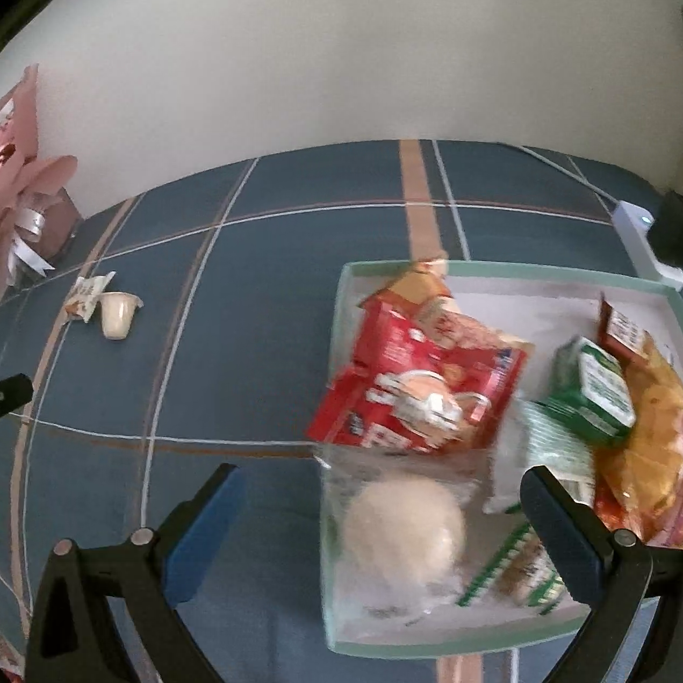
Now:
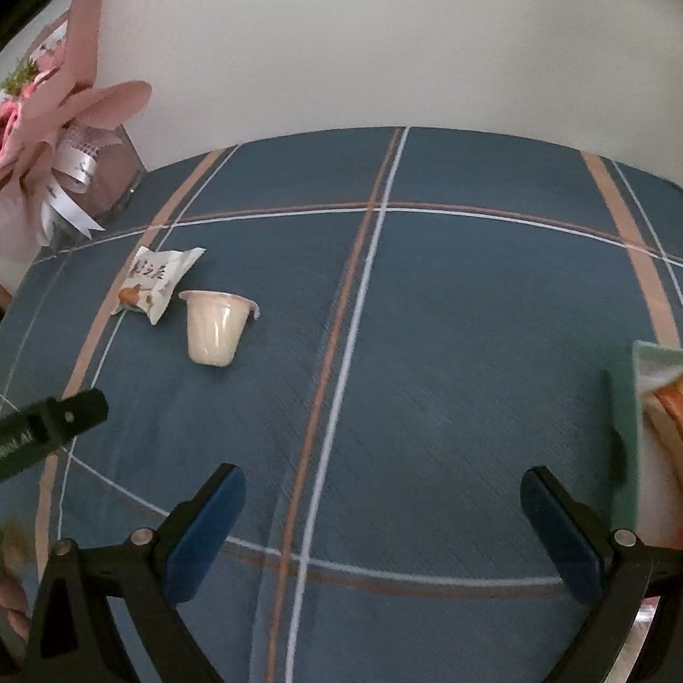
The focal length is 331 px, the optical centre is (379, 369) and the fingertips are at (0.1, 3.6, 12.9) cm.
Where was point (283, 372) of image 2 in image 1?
[151, 334]
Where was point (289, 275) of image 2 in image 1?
[161, 278]
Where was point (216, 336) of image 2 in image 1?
[117, 320]
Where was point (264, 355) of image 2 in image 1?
[143, 328]
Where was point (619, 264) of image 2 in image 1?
[394, 219]
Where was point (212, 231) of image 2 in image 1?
[123, 259]
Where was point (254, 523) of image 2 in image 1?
[128, 424]
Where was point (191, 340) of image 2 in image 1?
[104, 326]
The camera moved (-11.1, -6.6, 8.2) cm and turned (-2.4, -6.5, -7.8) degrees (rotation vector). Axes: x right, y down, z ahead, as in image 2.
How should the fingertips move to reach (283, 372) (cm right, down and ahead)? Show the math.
In image 1: (151, 334)
Lens distortion: too large to triangulate
Depth by eye: about 17.2 cm
Right of the camera = (x - centre x) * depth / focal length = (283 - 379) * 17.2 / 331 = -5.0 cm
Down from the camera = (y - centre y) * depth / focal length = (372 - 369) * 17.2 / 331 = 0.2 cm
Offset = (right, down, depth) - fingertips = (-5.0, 0.2, 17.2) - (0.1, 3.6, 12.9) = (-5.1, -3.4, 4.3) cm
Would closing now pinch that exact spot? no
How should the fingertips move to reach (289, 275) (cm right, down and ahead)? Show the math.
In image 1: (161, 278)
Lens distortion: too large to triangulate
Depth by eye: about 20.0 cm
Right of the camera: about -5.8 cm
Down from the camera: about -6.0 cm
Offset = (right, down, depth) - fingertips = (-5.8, -6.0, 20.0) - (0.1, 3.6, 12.9) = (-5.9, -9.6, 7.1) cm
Would closing now pinch that exact spot? no
